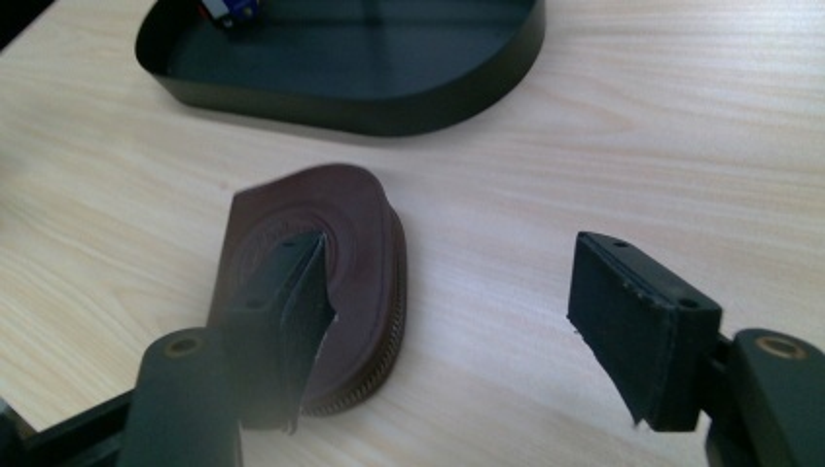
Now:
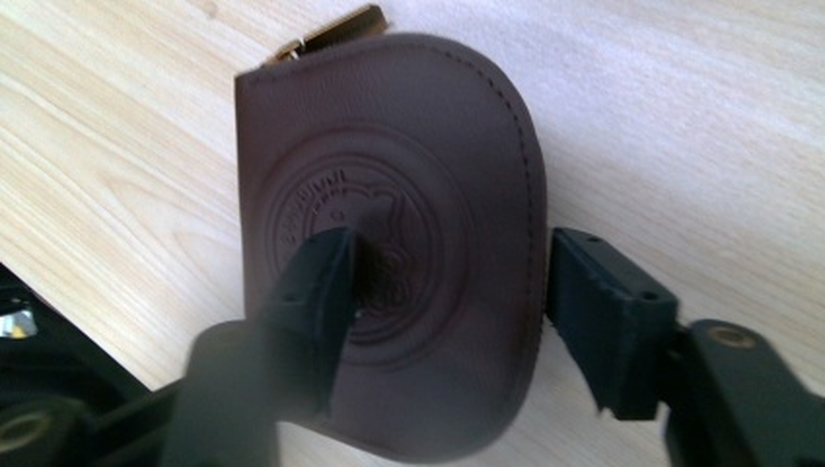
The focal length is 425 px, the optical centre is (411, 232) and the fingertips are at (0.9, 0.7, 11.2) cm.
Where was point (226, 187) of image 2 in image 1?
[209, 279]
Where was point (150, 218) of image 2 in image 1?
[142, 312]
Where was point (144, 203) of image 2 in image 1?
[141, 302]
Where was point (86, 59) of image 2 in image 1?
[134, 221]
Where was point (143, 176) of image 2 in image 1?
[148, 283]
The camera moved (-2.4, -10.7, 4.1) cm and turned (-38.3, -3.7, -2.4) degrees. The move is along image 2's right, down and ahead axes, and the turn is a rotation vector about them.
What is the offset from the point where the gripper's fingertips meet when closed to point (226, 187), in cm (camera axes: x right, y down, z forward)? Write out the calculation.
Same point in image 1: (209, 279)
Lens distortion: small
With the camera's turn undone = (209, 279) rotated by (38.3, 3.7, 2.4) degrees = (215, -40)
Shift in y = -40 - 187 = -227 px
Pixels from centre = -40 - 232 = -272 px
Depth = (focal length * move down - pixels from centre * move ahead) / shift = (425 * (-10.7) - (-272) * 4.1) / (-227) = (-4547.5 - (-1115.2)) / (-227) = -3432.3 / (-227) = 15.1 cm
Right of the camera = (x - centre x) * depth / focal length = (226 - 411) * 15.1 / 425 = -6.6 cm
Down from the camera = (y - centre y) * depth / focal length = (187 - 232) * 15.1 / 425 = -1.6 cm
Offset = (right, down, depth) - fingertips = (-6.6, -1.6, 15.1) - (0.9, 0.7, 11.2) = (-7.5, -2.3, 3.9) cm
Would the fingertips close on that exact spot? no
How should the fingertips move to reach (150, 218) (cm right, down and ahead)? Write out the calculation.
Same point in image 1: (142, 312)
Lens distortion: small
With the camera's turn undone = (142, 312) rotated by (38.3, 3.7, 2.4) degrees = (154, 0)
Shift in y = 0 - 218 = -218 px
Pixels from centre = 0 - 232 = -232 px
Depth = (focal length * move down - pixels from centre * move ahead) / shift = (425 * (-10.7) - (-232) * 4.1) / (-218) = (-4547.5 - (-951.2)) / (-218) = -3596.3 / (-218) = 16.5 cm
Right of the camera = (x - centre x) * depth / focal length = (150 - 411) * 16.5 / 425 = -10.1 cm
Down from the camera = (y - centre y) * depth / focal length = (218 - 232) * 16.5 / 425 = -0.5 cm
Offset = (right, down, depth) - fingertips = (-10.1, -0.5, 16.5) - (0.9, 0.7, 11.2) = (-11.0, -1.2, 5.3) cm
Would the fingertips close on that exact spot? no
